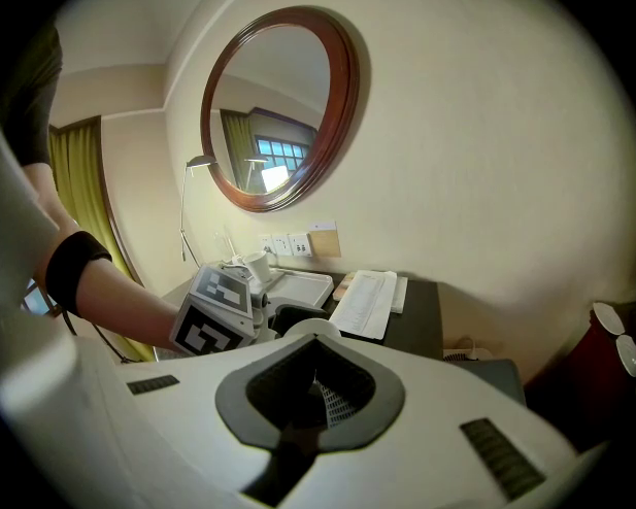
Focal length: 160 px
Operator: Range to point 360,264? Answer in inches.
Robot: About 18.6 in.
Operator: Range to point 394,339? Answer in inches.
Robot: About 9.8 in.
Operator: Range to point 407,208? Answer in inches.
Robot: About 13.2 in.
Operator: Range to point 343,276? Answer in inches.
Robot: About 19.3 in.
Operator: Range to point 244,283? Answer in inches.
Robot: About 6.9 in.
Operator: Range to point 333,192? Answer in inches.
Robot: About 16.4 in.
